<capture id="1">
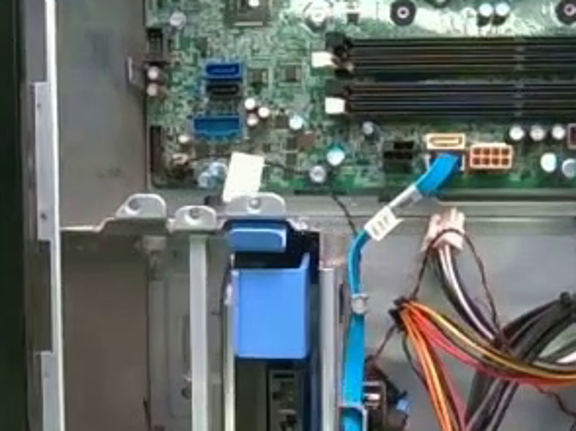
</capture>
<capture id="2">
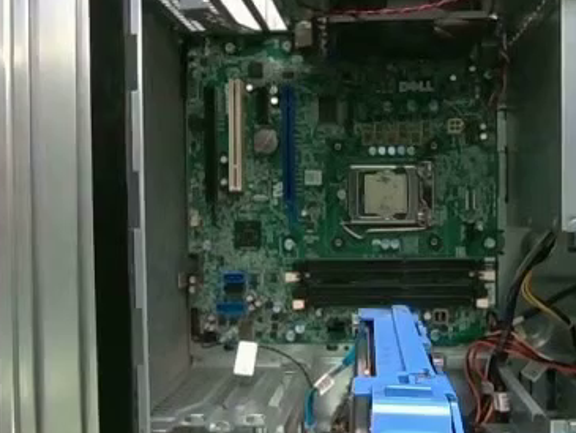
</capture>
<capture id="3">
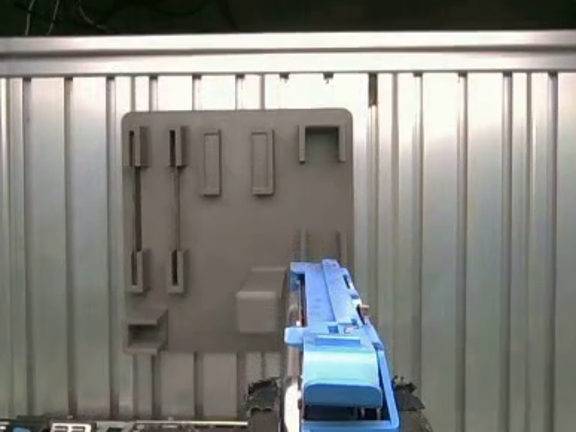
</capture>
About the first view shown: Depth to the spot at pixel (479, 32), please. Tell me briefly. Around 36.0 centimetres.
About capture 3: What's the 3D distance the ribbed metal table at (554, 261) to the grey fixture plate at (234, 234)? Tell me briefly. Best guess: 28.7 centimetres.
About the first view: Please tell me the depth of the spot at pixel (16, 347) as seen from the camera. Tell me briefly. Roughly 22.0 centimetres.
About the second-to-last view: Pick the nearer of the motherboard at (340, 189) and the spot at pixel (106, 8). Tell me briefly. The spot at pixel (106, 8) is closest.
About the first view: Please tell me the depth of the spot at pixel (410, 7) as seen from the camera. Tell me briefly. It's 36.3 centimetres away.
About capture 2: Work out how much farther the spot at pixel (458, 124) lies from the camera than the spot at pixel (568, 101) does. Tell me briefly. Around 13.6 centimetres, I think.
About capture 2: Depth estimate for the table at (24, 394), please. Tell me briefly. 54.5 centimetres.
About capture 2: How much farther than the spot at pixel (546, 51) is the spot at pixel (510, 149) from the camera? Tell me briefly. 10.8 centimetres more distance.
